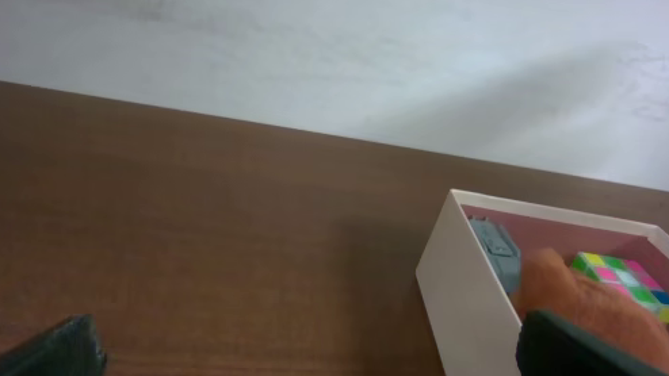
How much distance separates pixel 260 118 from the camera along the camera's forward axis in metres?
0.613

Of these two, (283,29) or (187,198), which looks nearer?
(187,198)

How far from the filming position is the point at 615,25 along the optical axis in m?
0.599

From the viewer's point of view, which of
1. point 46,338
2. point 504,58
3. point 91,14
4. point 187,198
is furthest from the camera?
point 504,58

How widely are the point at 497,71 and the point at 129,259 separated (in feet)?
1.715

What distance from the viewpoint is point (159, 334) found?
288 mm

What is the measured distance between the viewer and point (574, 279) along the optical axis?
0.865 feet

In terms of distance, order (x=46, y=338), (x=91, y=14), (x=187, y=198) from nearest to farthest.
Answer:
(x=46, y=338)
(x=187, y=198)
(x=91, y=14)

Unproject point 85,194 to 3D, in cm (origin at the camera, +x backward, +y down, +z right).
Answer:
(-39.3, 0.6, -22.9)

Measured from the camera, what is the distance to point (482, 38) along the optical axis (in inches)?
23.17

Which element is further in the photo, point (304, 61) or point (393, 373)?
point (304, 61)

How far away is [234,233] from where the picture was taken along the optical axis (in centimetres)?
39.6

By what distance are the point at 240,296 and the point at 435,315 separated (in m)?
0.152

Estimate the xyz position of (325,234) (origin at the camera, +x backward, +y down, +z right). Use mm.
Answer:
(-427, 45, -9)

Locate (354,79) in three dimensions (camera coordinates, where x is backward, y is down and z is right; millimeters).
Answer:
(-598, -148, 26)

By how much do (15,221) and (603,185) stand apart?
2.526 feet

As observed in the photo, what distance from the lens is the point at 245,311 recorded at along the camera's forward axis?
12.71 inches

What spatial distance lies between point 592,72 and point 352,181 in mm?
389

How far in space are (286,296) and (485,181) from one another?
14.90 inches

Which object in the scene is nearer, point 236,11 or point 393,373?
point 393,373

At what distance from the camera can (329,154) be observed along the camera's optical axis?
22.73 inches

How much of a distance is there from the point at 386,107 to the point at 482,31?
0.159 m

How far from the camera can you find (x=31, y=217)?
0.351 metres
